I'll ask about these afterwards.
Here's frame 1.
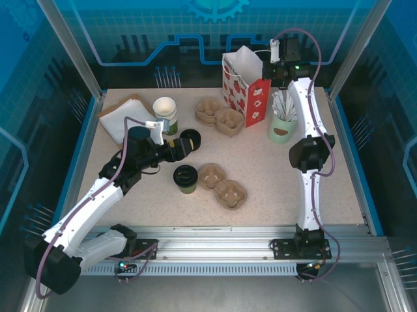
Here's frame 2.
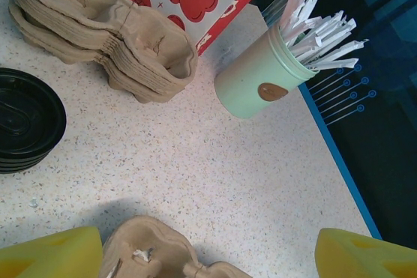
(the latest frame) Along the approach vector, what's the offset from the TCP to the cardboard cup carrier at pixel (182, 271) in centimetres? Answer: 14.6 cm.
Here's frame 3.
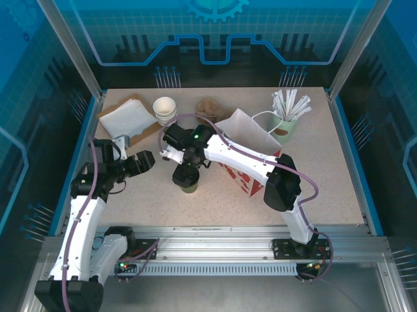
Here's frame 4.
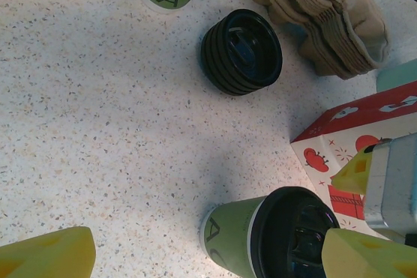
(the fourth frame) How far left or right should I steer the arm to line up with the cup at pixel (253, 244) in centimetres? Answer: 3.3 cm right.
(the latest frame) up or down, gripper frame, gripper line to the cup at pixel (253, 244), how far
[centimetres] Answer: 9.3 cm down.
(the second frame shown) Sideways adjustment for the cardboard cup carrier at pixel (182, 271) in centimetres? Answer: 2.8 cm left.
